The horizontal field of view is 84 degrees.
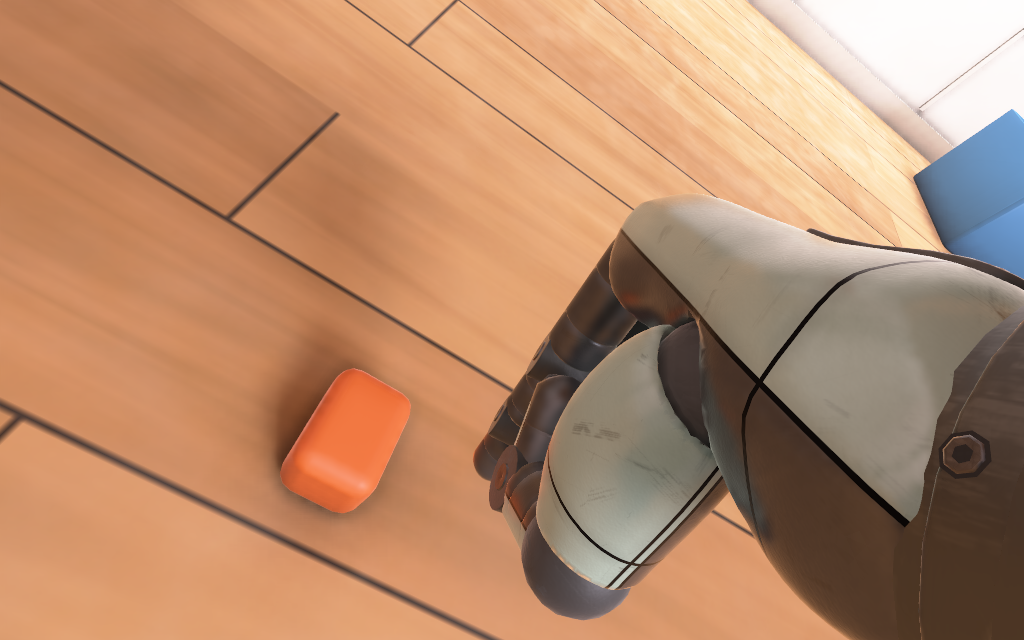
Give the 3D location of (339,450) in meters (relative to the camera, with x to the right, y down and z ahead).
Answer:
(-0.065, 0.049, 0.215)

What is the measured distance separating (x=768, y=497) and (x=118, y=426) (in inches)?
9.04

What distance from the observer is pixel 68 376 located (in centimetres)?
21.2

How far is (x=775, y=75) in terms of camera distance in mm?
994

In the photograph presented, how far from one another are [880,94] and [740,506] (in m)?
1.502

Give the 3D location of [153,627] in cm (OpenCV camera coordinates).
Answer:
(-11.8, 10.2, 18.8)

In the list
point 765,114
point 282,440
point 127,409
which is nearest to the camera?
point 127,409

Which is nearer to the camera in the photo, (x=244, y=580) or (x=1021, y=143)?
(x=244, y=580)

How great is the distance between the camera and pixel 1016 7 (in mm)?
1100

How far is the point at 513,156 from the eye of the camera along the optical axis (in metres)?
0.441

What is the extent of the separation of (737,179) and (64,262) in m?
0.627

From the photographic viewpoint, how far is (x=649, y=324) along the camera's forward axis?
0.385ft

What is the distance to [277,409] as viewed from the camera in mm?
246

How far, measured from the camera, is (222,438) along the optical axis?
229mm

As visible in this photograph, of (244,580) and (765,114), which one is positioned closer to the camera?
(244,580)

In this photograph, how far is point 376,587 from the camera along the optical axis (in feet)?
0.754

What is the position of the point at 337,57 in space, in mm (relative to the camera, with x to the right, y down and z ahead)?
(-120, -181, 392)

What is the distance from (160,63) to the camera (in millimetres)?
310

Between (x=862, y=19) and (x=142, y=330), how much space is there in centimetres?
143.0

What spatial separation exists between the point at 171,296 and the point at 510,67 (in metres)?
0.372

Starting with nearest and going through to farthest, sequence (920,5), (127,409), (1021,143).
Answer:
(127,409)
(1021,143)
(920,5)

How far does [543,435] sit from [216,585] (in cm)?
14.5
